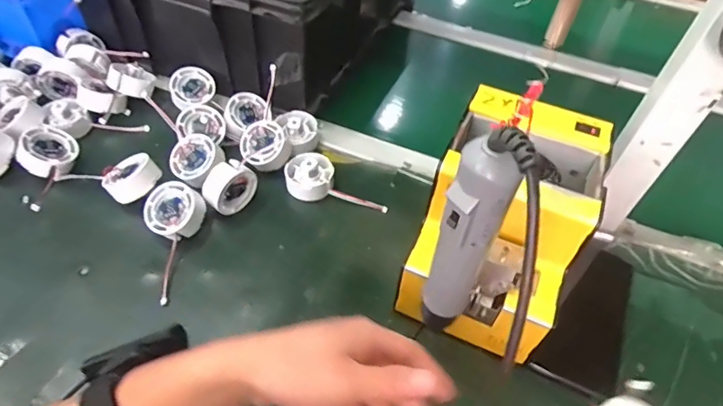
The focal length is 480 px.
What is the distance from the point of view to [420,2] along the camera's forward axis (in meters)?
1.016

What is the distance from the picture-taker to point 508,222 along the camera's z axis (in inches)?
14.47

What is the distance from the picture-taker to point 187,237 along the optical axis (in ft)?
1.591

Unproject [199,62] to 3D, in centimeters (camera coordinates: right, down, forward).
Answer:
(-23.4, -20.3, 68.7)

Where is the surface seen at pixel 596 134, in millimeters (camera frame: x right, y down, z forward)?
(202, -59, 408)

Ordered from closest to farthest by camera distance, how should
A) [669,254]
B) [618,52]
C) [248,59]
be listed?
[669,254], [248,59], [618,52]

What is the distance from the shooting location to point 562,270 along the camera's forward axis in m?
0.389

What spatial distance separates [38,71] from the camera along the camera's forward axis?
602 mm

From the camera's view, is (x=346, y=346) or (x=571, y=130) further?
(x=571, y=130)

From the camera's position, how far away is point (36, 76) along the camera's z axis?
0.602 meters

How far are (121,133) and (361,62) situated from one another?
0.362m

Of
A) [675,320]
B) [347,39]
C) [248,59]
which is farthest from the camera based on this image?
[347,39]

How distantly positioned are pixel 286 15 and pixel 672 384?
0.521 metres

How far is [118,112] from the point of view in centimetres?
60.8

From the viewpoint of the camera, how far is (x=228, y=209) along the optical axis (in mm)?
510

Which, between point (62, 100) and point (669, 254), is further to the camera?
point (62, 100)

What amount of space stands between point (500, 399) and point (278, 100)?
16.31 inches

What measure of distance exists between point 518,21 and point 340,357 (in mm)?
982

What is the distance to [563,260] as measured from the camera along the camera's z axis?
0.388 m

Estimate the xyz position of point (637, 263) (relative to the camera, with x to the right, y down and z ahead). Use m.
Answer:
(0.286, 0.063, 0.493)

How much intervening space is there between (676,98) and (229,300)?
0.426m

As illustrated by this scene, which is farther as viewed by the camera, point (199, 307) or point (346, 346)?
point (199, 307)

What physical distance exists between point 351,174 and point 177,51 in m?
0.311
